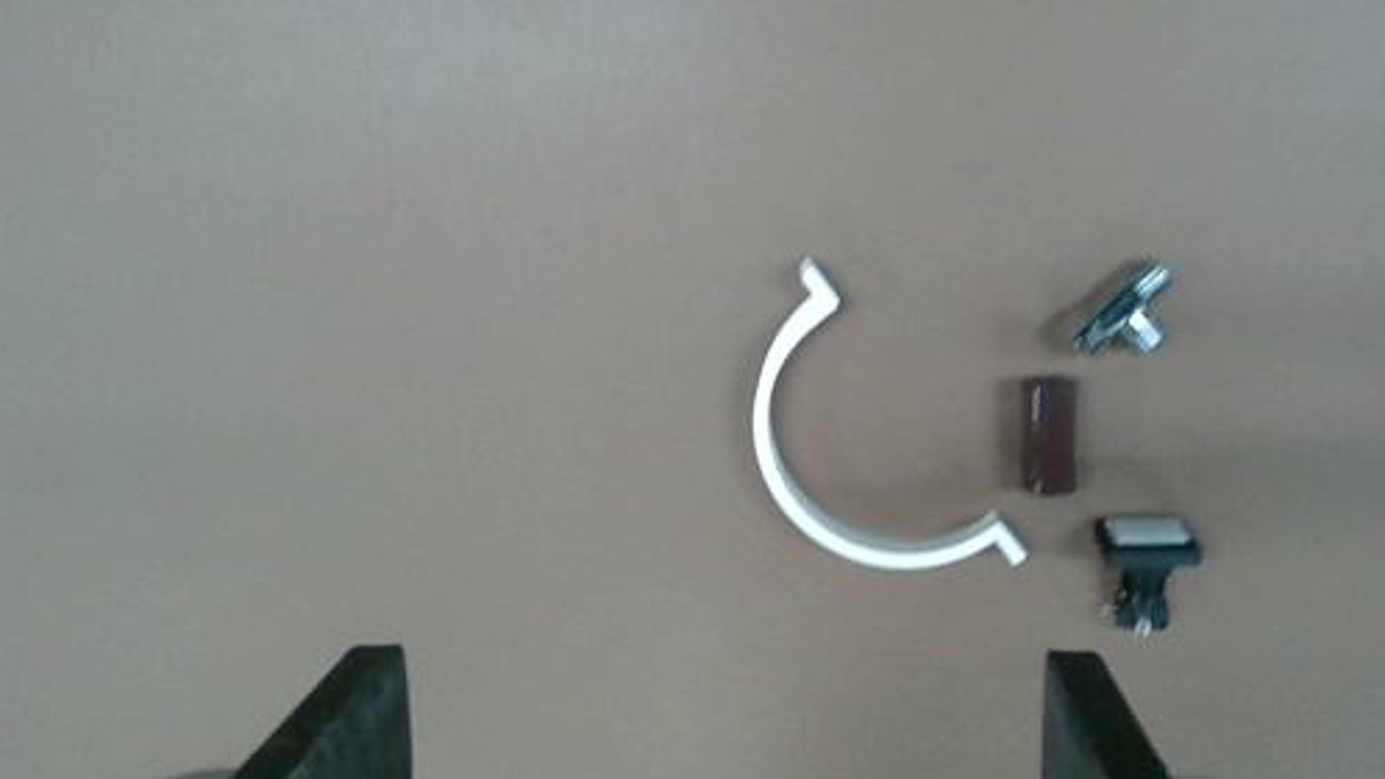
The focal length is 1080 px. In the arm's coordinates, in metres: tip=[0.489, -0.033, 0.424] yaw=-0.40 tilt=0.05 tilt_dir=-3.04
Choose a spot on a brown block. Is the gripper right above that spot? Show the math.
Brown block: pixel (1049, 429)
Going straight down, the gripper lands at: (810, 332)
Error right in the image ≈ 0.127 m
Error up in the image ≈ -0.054 m
Image right, in the arm's axes = (cos(yaw), sin(yaw)) = (cos(-0.40), sin(-0.40)) = (0.921, -0.389)
Image up, in the arm's axes = (-sin(yaw), cos(yaw)) = (0.389, 0.921)
Move = error right × image right + error up × image up = 0.127 × (0.921, -0.389) + (-0.054) × (0.389, 0.921) = (0.096, -0.099) m
Target = tip + move = (0.489, -0.033) + (0.096, -0.099) = (0.585, -0.132) m
Length of the move = √(0.096² + (-0.099)²) = 0.138 m
Lined up (within 0.02 m)? 0.138 ≥ 0.02, so no
